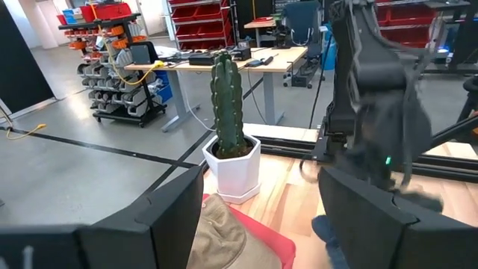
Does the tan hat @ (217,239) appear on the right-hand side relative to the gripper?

no

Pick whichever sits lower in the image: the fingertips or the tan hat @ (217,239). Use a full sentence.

In the image, the tan hat @ (217,239) appears lower than the fingertips.

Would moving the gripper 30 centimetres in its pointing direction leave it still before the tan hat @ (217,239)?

no

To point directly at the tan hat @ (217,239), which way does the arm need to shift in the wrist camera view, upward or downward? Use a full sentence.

As shown by the wrist cam, the gripper reaches the tan hat @ (217,239) in aim by moving down.

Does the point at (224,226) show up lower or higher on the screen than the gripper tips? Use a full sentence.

In the photo, the point at (224,226) appears lower than the gripper tips.

